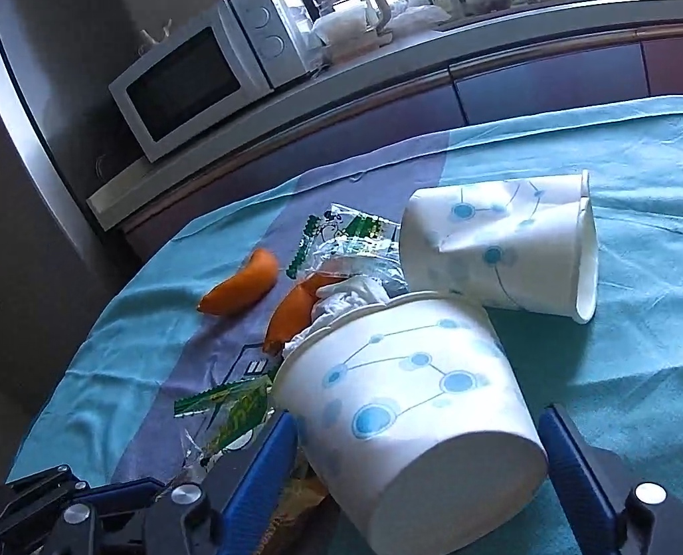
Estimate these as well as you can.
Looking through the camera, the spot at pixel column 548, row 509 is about 95 millimetres away.
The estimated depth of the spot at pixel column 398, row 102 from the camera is 602 millimetres.
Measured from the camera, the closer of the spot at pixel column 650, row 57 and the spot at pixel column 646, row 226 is the spot at pixel column 646, row 226.
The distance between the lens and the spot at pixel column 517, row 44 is 523 millimetres.
